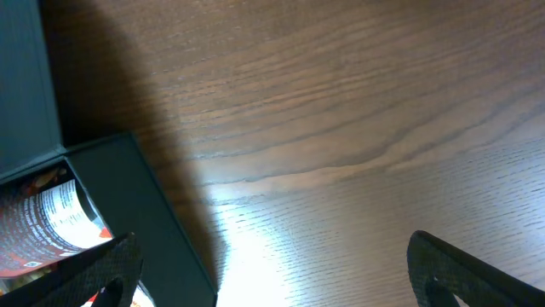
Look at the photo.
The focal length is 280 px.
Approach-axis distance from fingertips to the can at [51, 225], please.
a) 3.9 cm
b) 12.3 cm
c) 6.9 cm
c
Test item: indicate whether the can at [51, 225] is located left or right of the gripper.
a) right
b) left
b
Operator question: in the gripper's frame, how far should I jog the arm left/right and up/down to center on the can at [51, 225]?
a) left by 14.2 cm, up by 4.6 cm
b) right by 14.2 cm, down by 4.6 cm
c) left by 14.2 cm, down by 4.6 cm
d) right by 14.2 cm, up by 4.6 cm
c
